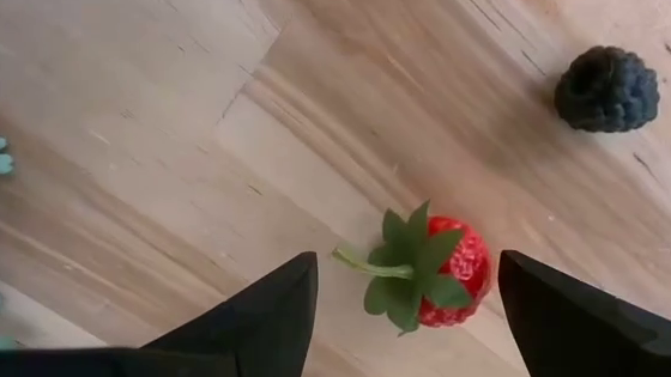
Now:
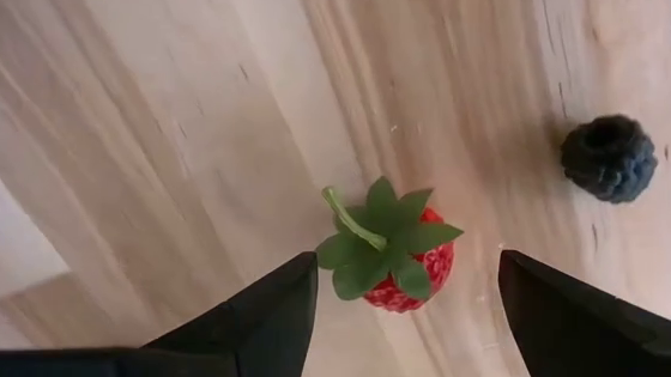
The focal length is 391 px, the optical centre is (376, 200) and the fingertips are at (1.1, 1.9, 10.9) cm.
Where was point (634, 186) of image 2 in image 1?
[642, 107]
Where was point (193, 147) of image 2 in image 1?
[247, 267]
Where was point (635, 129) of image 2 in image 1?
[611, 56]
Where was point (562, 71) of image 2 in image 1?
[516, 38]
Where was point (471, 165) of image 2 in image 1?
[480, 163]
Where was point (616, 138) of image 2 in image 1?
[598, 73]
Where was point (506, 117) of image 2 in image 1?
[488, 106]
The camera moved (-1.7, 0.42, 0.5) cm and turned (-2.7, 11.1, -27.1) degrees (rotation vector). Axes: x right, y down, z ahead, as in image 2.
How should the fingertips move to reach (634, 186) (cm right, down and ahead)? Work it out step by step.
Same point in image 1: (642, 107)
Lens distortion: small
With the camera's turn undone = (642, 107) rotated by (2.7, -11.1, 27.1) degrees = (561, 201)
Disparity in x = 561 - 634 = -73 px
Pixels from centre = 561 - 376 = 185 px
Depth = (focal length · move right - pixels from centre · move ahead) / disparity = (391 · (-1.7) - 185 · 0.5) / (-73) = (-664.7 - 92.5) / (-73) = -757.2 / (-73) = 10.4 cm
Right of the camera = (x - centre x) · depth / focal length = (634 - 376) · 10.4 / 391 = 6.9 cm
Down from the camera = (y - centre y) · depth / focal length = (186 - 200) · 10.4 / 391 = -0.4 cm
Offset = (right, down, depth) - fingertips = (6.9, -0.4, 10.4) - (1.1, 1.9, 10.9) = (5.8, -2.3, -0.5) cm
Is that point where the fingertips would close? no
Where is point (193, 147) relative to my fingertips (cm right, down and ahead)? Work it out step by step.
Same point in image 1: (247, 267)
Lens distortion: small
With the camera's turn undone = (247, 267) rotated by (2.7, -11.1, 27.1) degrees = (145, 164)
Disparity in x = 145 - 193 = -48 px
Pixels from centre = 145 - 376 = -231 px
Depth = (focal length · move right - pixels from centre · move ahead) / disparity = (391 · (-1.7) - (-231) · 0.5) / (-48) = (-664.7 - (-115.5)) / (-48) = -549.2 / (-48) = 11.4 cm
Right of the camera = (x - centre x) · depth / focal length = (193 - 376) · 11.4 / 391 = -5.3 cm
Down from the camera = (y - centre y) · depth / focal length = (147 - 200) · 11.4 / 391 = -1.5 cm
Offset = (right, down, depth) - fingertips = (-5.3, -1.5, 11.4) - (1.1, 1.9, 10.9) = (-6.4, -3.4, 0.5) cm
Is that point where the fingertips would close? no
